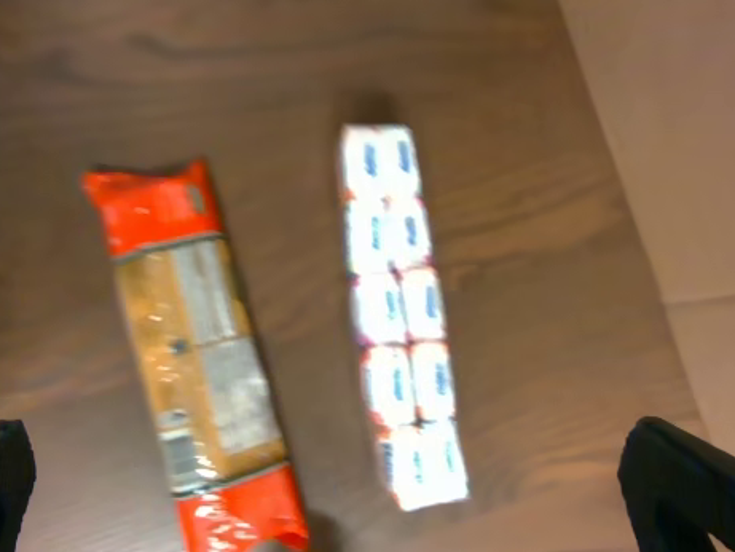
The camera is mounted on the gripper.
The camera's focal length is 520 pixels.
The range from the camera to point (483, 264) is 45.4 cm.
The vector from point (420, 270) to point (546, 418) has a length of 18.2 cm.
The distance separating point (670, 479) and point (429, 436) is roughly 27.9 cm.
